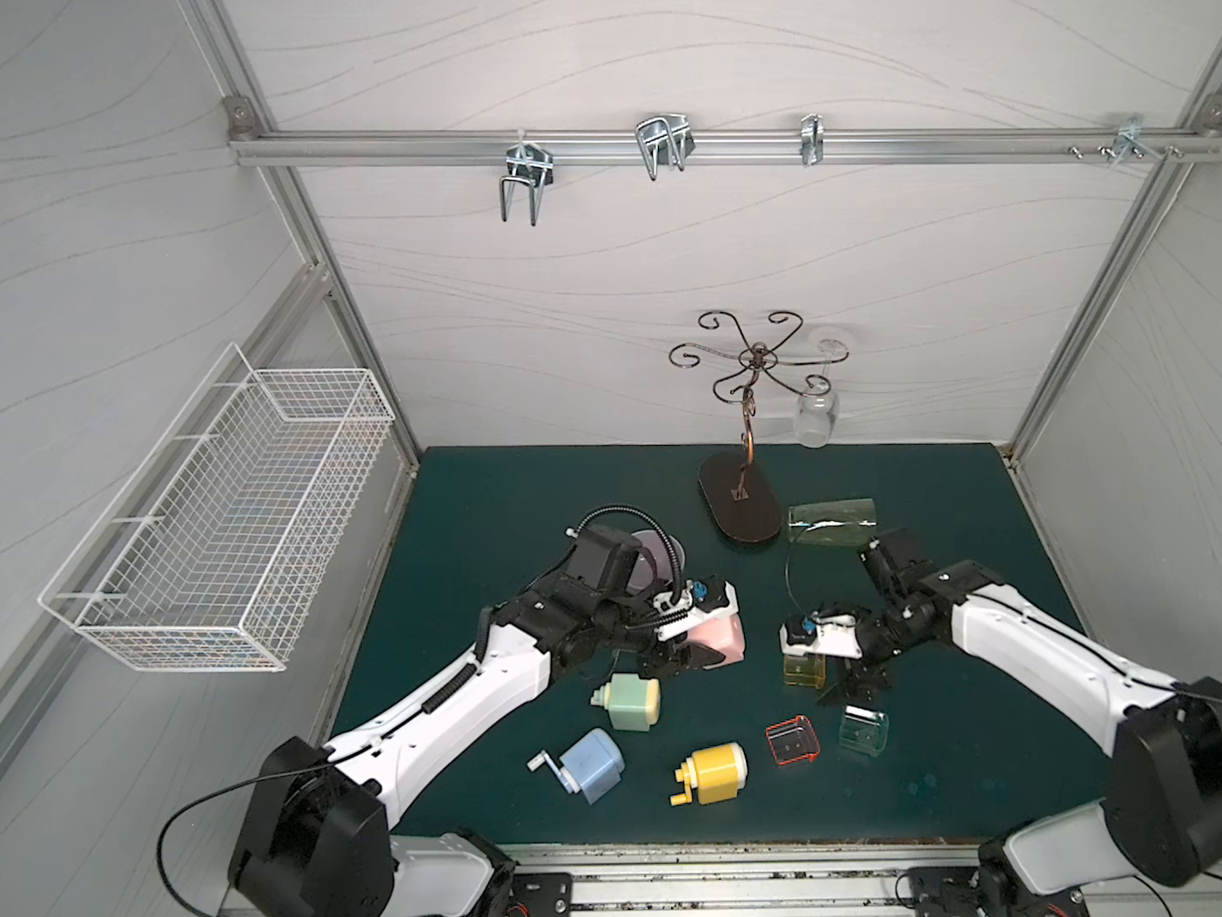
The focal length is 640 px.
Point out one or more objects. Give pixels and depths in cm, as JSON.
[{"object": "red clear tray", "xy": [794, 740], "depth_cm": 87.9}, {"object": "yellow pencil sharpener", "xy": [711, 773], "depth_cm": 77.4}, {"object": "white wire basket", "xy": [223, 544], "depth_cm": 69.9}, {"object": "clear hanging wine glass", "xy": [817, 410], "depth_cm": 100.6}, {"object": "green clear tray", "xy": [861, 727], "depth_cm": 91.7}, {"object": "copper wine glass stand", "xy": [740, 489], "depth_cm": 114.2}]
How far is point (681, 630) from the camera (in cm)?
68.1
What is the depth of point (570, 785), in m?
0.783
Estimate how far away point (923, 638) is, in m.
0.708
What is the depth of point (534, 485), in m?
1.192
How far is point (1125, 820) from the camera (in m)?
0.468
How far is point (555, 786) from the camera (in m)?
0.790
